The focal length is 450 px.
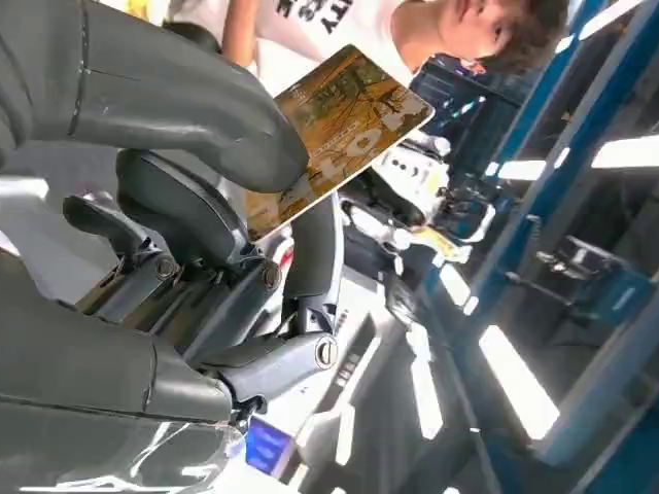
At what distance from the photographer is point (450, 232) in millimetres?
2582

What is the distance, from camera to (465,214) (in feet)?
8.458

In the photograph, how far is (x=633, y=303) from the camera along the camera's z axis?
2.393m

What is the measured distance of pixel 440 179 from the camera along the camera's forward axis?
248.8cm

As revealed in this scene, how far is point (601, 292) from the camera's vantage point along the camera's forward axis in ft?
8.053
